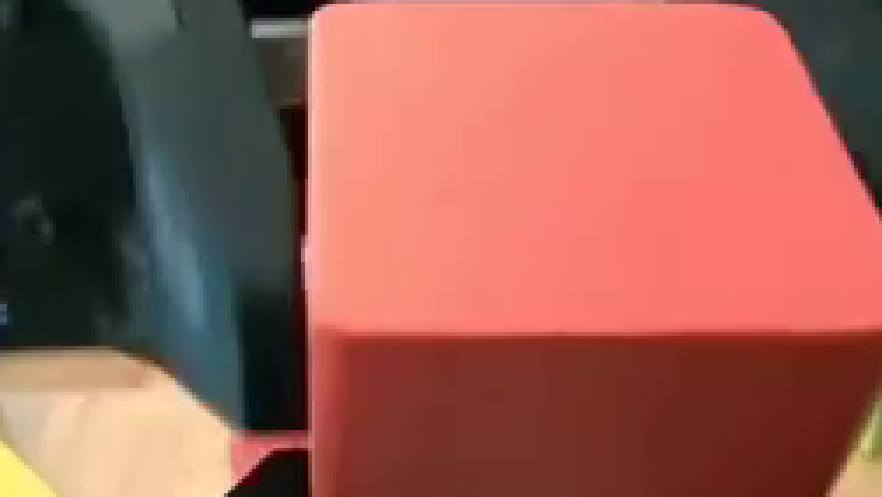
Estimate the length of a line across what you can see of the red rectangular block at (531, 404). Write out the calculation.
Physical size ≈ 2.8 cm
Endpoints: (313, 404), (869, 404)
Size in the image = 869 - 313 = 556 px
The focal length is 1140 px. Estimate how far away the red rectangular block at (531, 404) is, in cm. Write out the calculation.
Depth = focal length * physical size / size in the image = 1140 * 2.8 / 556 = 5.7 cm
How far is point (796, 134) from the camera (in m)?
0.06
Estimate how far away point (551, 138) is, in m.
0.06
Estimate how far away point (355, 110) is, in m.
0.06
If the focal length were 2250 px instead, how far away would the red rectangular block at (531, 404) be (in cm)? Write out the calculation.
Depth = focal length * physical size / size in the image = 2250 * 2.8 / 556 = 11.3 cm
